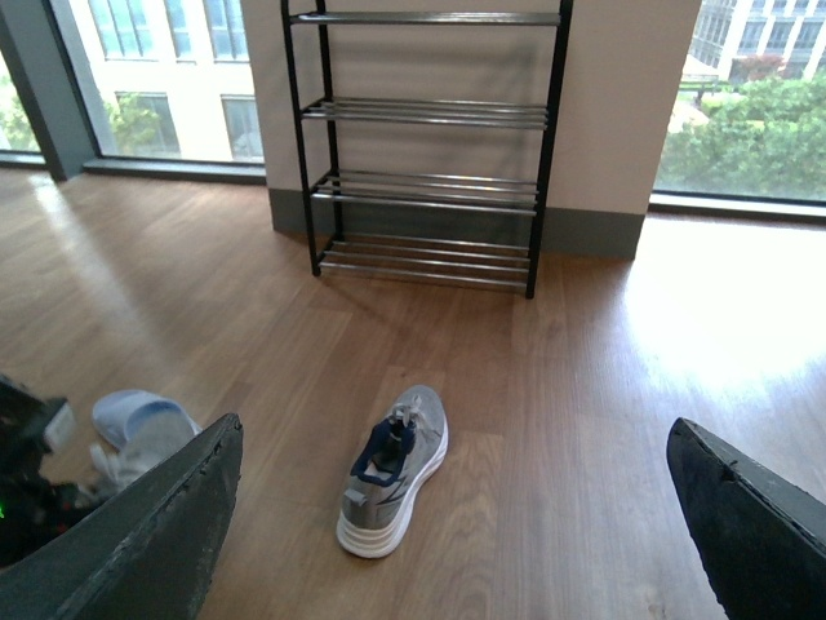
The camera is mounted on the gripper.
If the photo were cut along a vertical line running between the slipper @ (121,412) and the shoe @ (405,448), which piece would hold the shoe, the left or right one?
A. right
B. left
A
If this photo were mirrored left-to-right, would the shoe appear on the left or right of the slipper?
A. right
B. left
B
